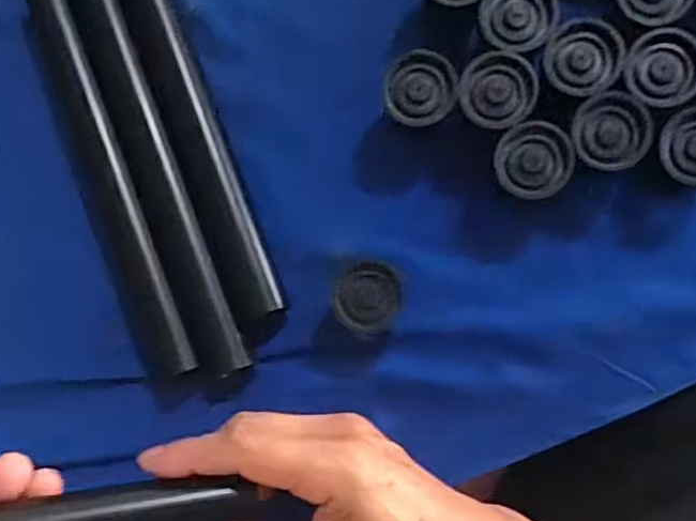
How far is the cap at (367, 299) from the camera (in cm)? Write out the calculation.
Opposite edges: (367, 261), (367, 338)
Actual size ≈ 3.8 cm
Apparent size = 338 − 261 = 77 px
Focal length ≈ 690 px
Distance from the camera = focal length × actual size / apparent size = 690 × 3.8 / 77 = 34.1 cm
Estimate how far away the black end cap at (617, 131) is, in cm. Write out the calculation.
Opposite edges: (571, 131), (653, 131)
Actual size ≈ 3.8 cm
Apparent size = 653 − 571 = 82 px
Distance from the camera = focal length × actual size / apparent size = 690 × 3.8 / 82 = 32.0 cm
